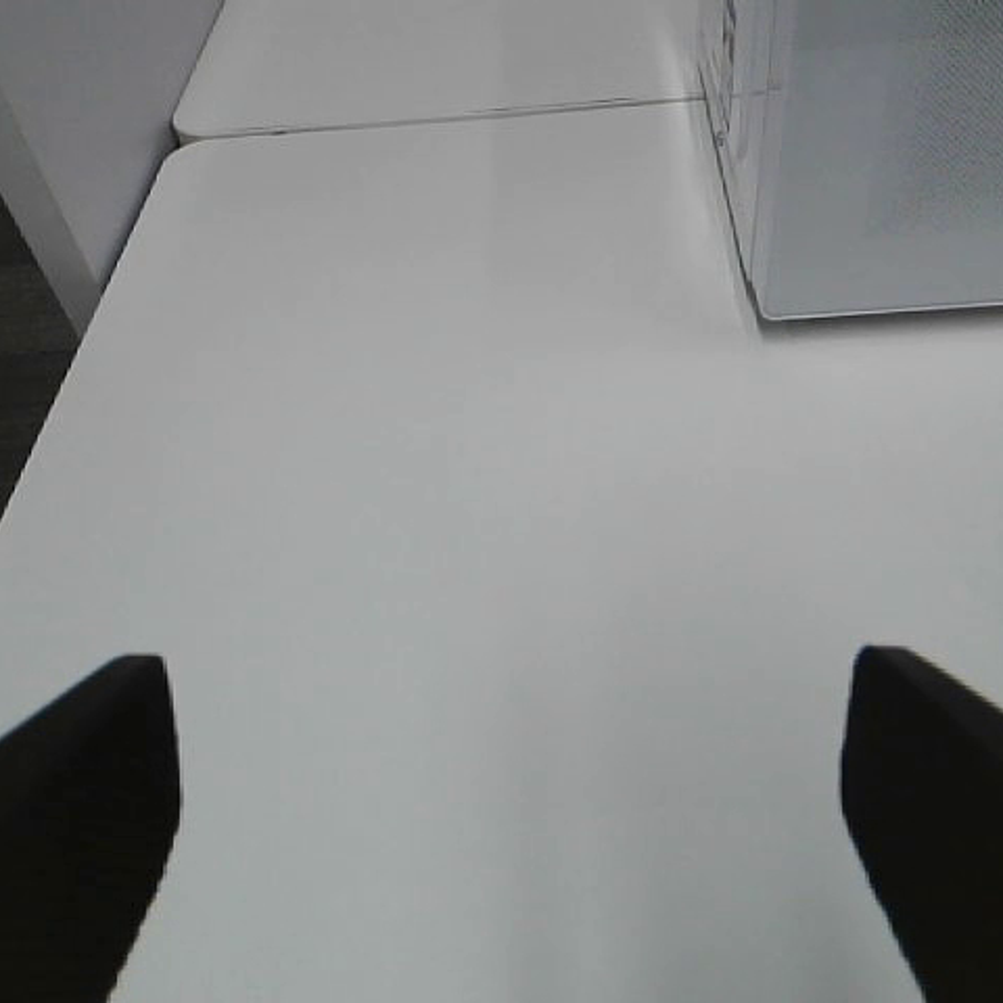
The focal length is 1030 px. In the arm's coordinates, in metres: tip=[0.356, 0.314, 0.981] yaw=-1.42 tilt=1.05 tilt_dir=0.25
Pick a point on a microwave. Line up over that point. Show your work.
Microwave: pixel (928, 155)
Where the gripper would land: below the image
Gap right in the image ≈ 0.149 m
Gap up in the image ≈ 0.312 m
Image right, in the arm's axes = (cos(yaw), sin(yaw)) = (cos(-1.42), sin(-1.42)) = (0.150, -0.989)
Image up, in the arm's axes = (-sin(yaw), cos(yaw)) = (0.989, 0.150)
Move = gap right * image right + gap up * image up = 0.149 * (0.150, -0.989) + 0.312 * (0.989, 0.150) = (0.331, -0.101) m
Goal = tip + move = (0.356, 0.314) + (0.331, -0.101) = (0.687, 0.213) m
Distance to move = sqrt(0.331^2 + (-0.101)^2) = 0.346 m
Lined up already (within 0.02 m)? 0.346 >= 0.02, so no
